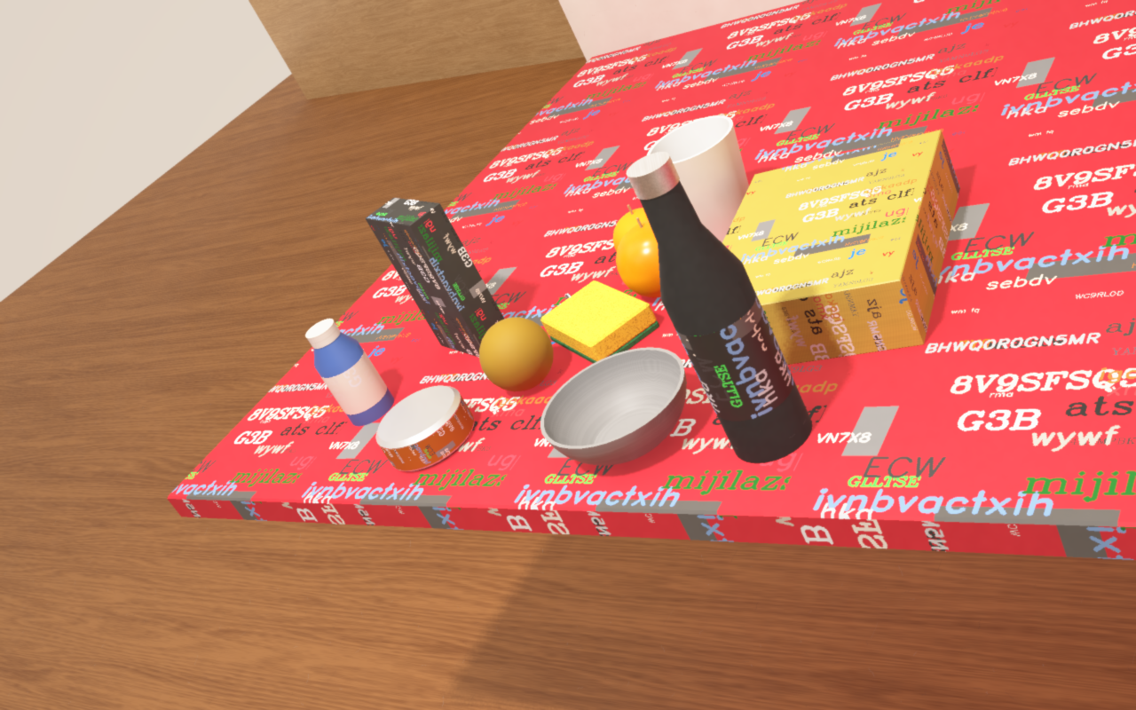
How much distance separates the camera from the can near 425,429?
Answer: About 1050 millimeters.
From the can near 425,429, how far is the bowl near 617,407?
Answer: About 174 millimeters.
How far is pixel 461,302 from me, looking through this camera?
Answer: About 1157 millimeters.
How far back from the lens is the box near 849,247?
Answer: About 935 millimeters.
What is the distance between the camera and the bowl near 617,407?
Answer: About 992 millimeters.
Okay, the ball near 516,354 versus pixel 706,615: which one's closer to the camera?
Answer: The ball near 516,354.
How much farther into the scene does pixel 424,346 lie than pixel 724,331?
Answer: About 470 millimeters.
